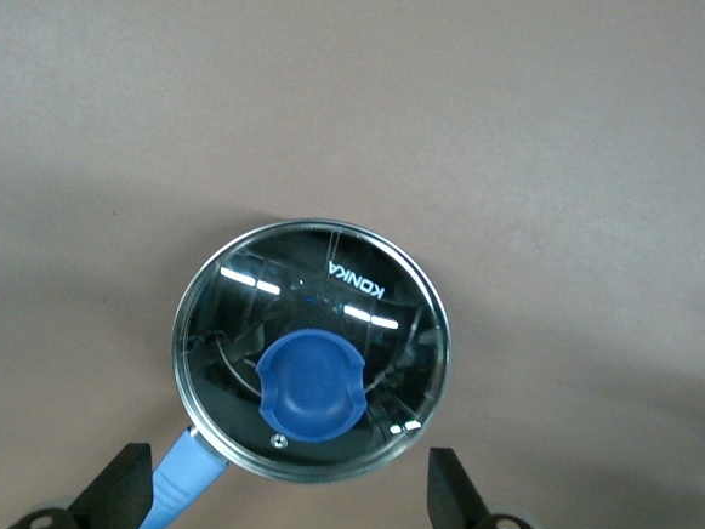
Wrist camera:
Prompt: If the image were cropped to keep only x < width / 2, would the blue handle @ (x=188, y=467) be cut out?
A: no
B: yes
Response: A: no

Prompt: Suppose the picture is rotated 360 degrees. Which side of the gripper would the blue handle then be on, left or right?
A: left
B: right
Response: A: left

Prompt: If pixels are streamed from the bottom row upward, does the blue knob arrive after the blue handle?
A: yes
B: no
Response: A: yes

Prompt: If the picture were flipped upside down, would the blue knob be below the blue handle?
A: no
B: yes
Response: B: yes

